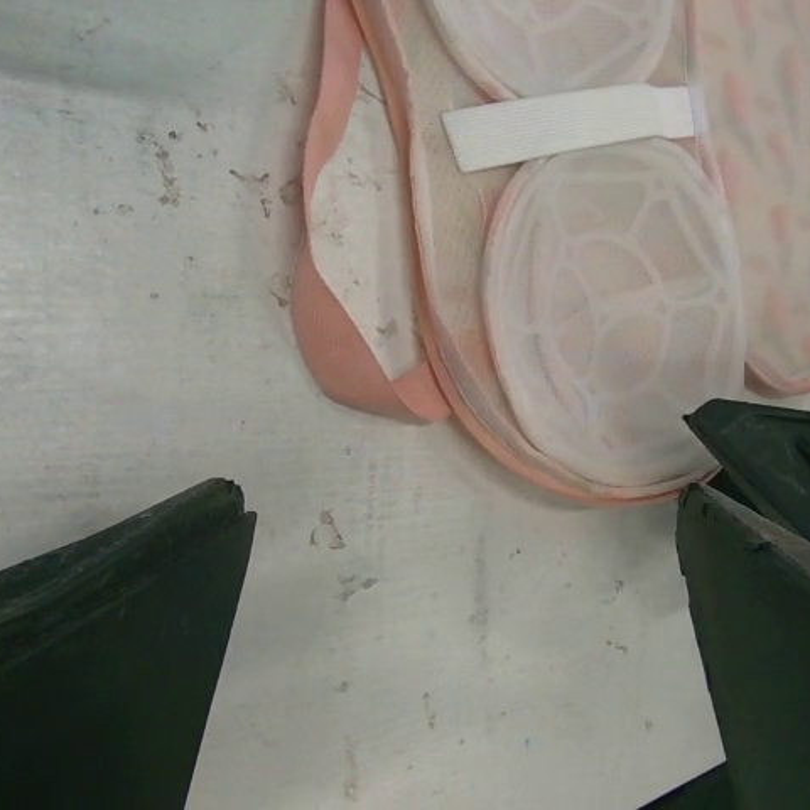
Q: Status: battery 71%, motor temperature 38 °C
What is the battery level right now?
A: 71%
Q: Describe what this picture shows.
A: A pink-trimmed fabric item with mesh panels and straps lies on a scuffed pale surface, with dark gripper jaws reaching in from the lower edges.
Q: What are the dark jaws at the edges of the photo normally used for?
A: Gripping and picking up objects.
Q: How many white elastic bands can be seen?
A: There is one white elastic band.
